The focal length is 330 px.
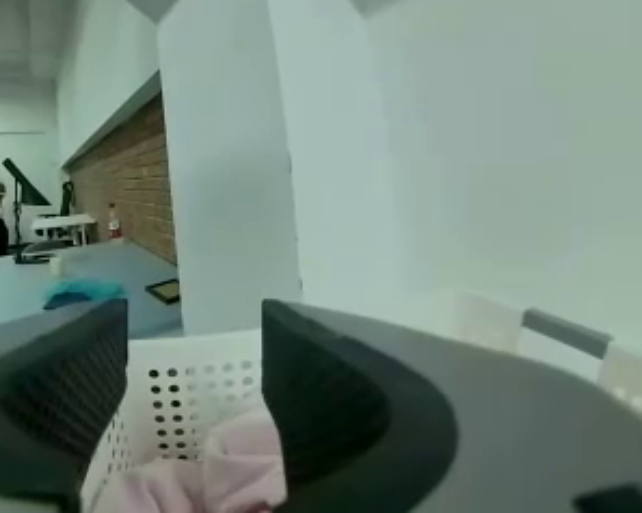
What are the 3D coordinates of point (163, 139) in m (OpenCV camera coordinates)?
(-0.573, -0.420, 1.066)

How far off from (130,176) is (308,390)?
1.697 meters

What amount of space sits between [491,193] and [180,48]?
554 millimetres

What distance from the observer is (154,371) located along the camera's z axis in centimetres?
26.3

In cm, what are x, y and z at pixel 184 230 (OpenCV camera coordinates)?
(-26.3, -4.2, 61.6)

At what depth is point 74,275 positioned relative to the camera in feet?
3.331

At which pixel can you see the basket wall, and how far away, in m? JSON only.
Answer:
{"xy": [184, 410], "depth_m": 0.276}

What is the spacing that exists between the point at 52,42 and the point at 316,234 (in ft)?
14.226

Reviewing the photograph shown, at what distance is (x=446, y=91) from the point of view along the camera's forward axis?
401mm

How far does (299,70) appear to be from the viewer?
0.350m

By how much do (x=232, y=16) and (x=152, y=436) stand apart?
503 mm

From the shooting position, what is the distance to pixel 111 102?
1096 mm

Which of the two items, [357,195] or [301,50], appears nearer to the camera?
[301,50]

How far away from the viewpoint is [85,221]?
2440 millimetres

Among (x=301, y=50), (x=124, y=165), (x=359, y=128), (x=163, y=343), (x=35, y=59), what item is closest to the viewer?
(x=163, y=343)

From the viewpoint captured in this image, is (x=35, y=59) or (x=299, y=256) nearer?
(x=299, y=256)

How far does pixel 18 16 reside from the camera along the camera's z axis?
1726 mm

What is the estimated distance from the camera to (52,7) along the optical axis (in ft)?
5.779
